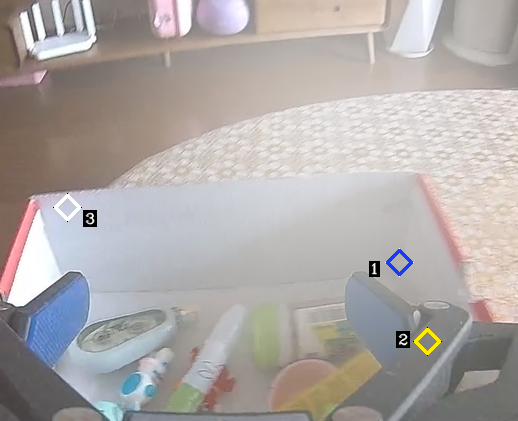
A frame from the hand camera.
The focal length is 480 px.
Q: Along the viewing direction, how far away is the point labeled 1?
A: about 0.380 m
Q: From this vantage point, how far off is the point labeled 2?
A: about 0.090 m
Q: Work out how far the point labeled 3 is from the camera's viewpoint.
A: about 0.322 m
